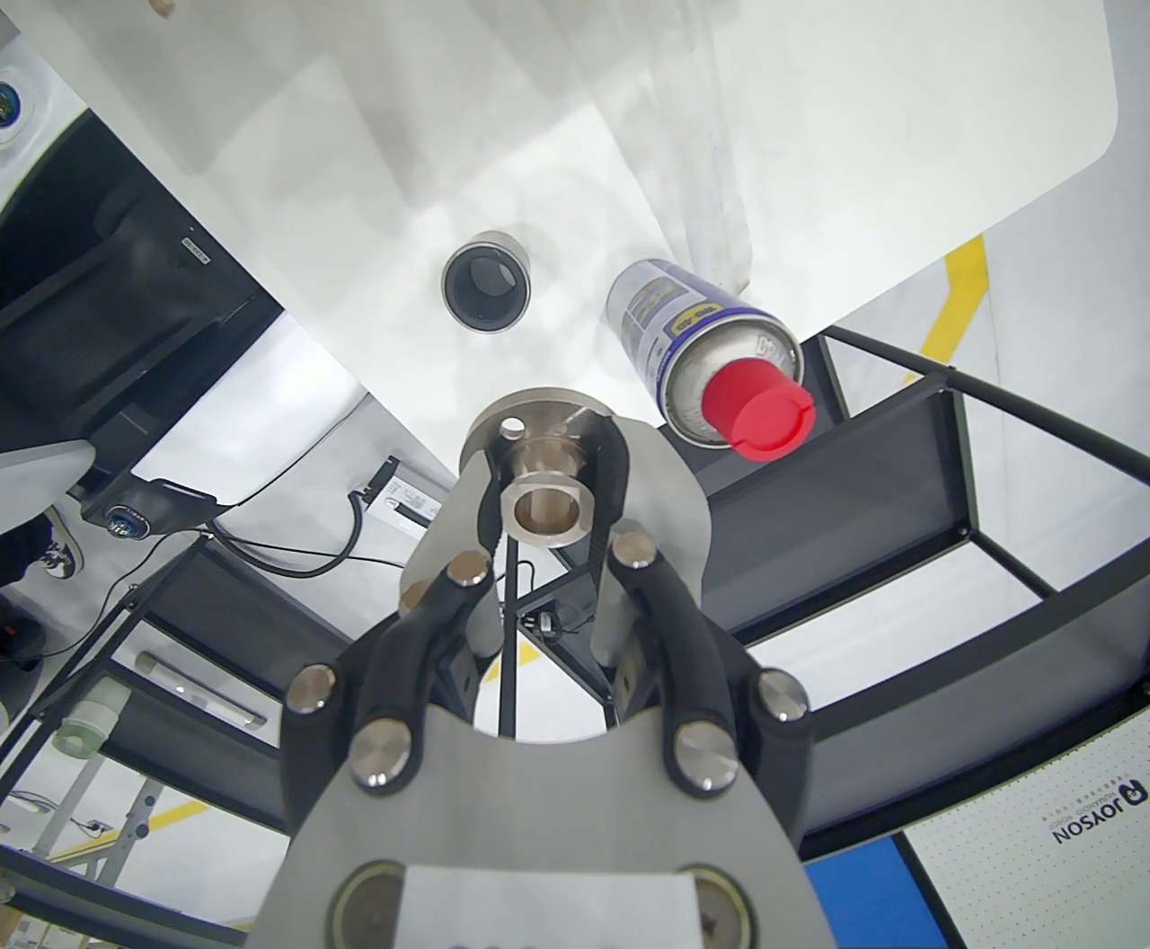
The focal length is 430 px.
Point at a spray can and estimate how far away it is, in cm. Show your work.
Pixel: (720, 367)
Endpoints: (673, 430), (741, 301)
Apparent size = √((741 - 673)² + (430 - 301)²) = 146 px
Physical size ≈ 6.2 cm
Distance from the camera = focal length × physical size / apparent size = 430 × 6.2 / 146 = 18.3 cm
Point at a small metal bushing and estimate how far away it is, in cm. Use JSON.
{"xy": [497, 281], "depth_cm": 31.0}
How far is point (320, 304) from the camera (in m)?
0.311
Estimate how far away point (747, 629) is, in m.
0.841
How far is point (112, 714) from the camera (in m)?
0.762
